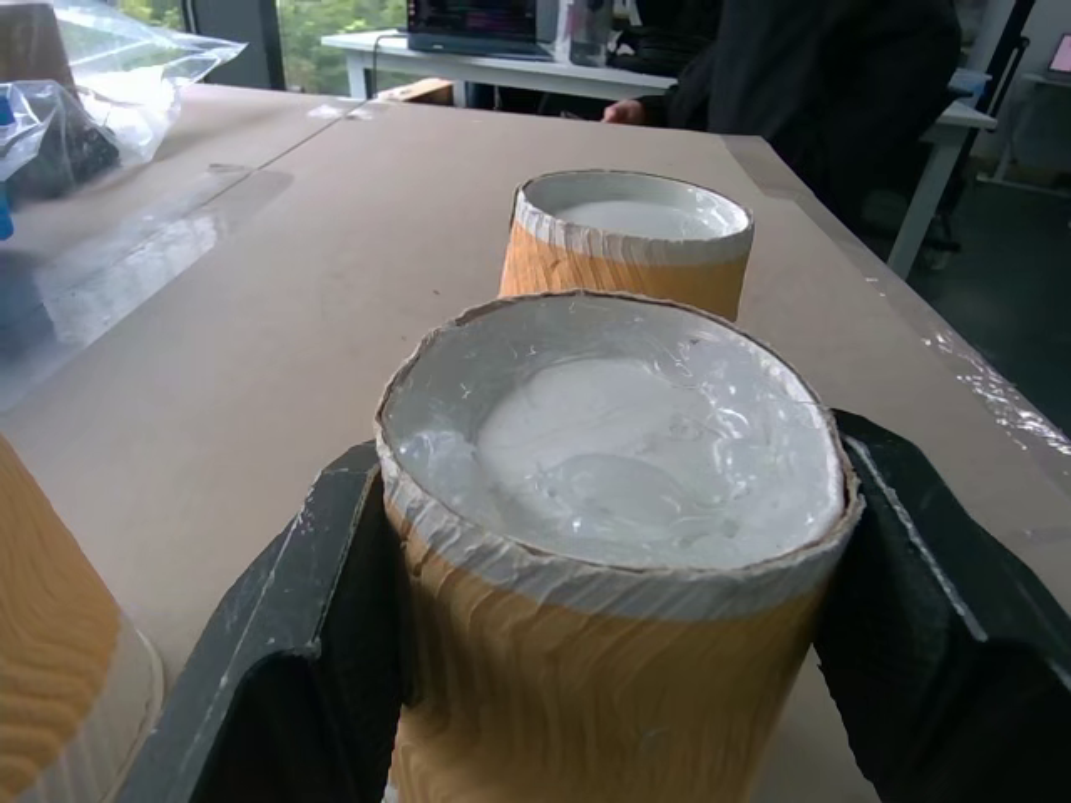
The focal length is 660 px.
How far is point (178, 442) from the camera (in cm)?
18.8
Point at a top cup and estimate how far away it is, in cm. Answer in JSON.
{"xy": [596, 230], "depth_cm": 13.2}
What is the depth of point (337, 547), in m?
0.069
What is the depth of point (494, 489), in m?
0.068
